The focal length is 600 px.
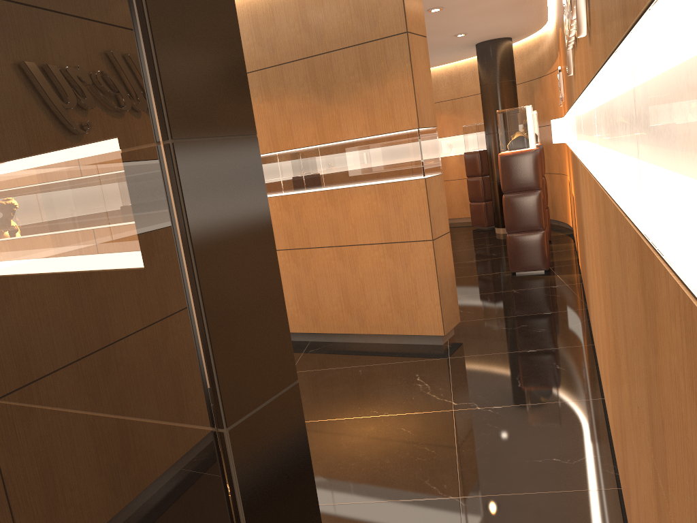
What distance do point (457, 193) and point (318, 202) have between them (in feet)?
26.4

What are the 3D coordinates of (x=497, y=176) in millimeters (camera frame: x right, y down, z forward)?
(2618, -1497, 10578)

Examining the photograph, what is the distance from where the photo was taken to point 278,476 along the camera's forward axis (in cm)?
206

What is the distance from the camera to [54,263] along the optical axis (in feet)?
4.31

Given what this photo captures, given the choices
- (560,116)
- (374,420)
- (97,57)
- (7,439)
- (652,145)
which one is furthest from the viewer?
(560,116)

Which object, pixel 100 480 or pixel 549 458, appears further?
pixel 549 458

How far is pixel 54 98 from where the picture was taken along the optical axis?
1.35m

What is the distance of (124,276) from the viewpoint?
4.99ft

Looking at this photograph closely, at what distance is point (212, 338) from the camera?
1.81 m

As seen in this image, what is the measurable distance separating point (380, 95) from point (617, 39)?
3719 millimetres

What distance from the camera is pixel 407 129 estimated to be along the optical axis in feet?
16.1

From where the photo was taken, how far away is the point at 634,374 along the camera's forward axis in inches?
63.9

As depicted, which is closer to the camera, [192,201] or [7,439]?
[7,439]

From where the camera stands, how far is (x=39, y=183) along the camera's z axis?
129 centimetres

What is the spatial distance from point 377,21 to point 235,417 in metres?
3.85

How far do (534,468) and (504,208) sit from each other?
4651mm

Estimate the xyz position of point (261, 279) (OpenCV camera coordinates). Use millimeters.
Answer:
(-291, 61, 2025)

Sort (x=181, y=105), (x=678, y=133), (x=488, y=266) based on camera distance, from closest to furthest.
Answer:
1. (x=678, y=133)
2. (x=181, y=105)
3. (x=488, y=266)

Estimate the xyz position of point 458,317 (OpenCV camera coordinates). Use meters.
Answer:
(0.99, 0.50, 5.45)

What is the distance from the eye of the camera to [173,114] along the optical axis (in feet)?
5.63

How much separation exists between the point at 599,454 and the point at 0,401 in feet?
9.50

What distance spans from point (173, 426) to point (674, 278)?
4.26 feet

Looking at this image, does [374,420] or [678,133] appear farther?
[374,420]
